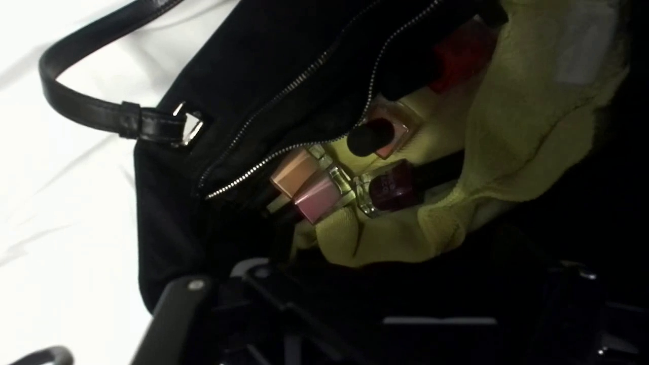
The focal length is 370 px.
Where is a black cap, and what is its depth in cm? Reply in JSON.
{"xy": [370, 136], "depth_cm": 23.3}
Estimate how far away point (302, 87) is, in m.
0.191
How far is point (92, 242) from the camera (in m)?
0.363
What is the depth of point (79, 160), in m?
0.319
